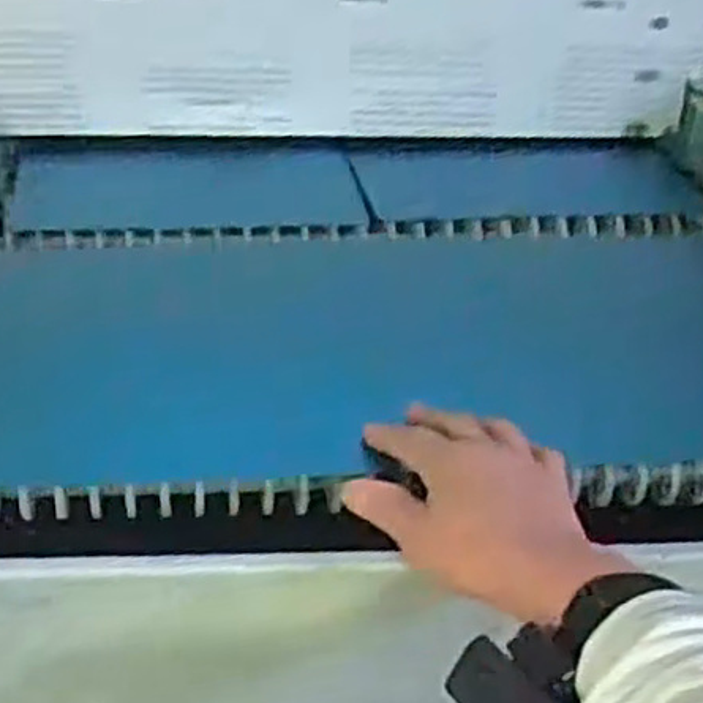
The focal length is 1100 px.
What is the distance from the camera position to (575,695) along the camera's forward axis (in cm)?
43.7

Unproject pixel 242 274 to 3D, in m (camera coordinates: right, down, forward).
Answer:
(-0.097, -0.066, 0.976)

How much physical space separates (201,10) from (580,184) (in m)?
0.41

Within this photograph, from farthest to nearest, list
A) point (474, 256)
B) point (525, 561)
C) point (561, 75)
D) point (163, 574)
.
point (561, 75), point (474, 256), point (163, 574), point (525, 561)

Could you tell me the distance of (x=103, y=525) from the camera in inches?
24.83

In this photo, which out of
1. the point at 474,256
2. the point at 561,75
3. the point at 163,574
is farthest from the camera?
the point at 561,75

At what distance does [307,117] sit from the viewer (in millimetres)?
1107

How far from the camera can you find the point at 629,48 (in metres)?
1.14

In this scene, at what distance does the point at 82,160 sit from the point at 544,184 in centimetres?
45.5

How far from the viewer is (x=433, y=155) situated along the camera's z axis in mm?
1169

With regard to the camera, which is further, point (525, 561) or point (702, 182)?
point (702, 182)

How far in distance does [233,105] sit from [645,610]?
76.3 centimetres

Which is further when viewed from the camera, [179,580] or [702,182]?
[702,182]

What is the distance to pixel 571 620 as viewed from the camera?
1.506 feet

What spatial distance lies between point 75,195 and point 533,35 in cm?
45.4

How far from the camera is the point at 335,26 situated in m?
1.06

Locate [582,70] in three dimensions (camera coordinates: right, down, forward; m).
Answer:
(0.221, -0.268, 1.148)

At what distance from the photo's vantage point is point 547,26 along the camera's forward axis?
3.608ft

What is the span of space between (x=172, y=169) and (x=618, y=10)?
1.459 feet

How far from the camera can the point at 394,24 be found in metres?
1.07

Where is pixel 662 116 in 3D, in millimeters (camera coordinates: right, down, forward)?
(309, -231, 1188)

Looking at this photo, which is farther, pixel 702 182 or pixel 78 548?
pixel 702 182

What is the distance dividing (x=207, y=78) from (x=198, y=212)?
0.12m
